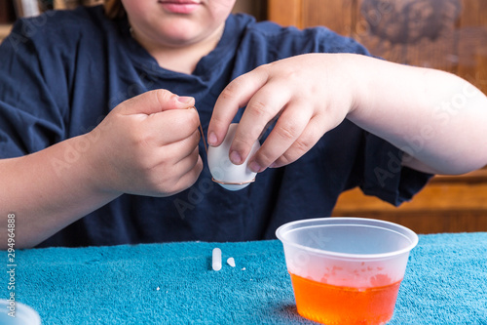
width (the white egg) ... 4.5 centimeters
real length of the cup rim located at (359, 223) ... 10.7 centimeters
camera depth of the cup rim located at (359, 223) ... 61.6 centimeters
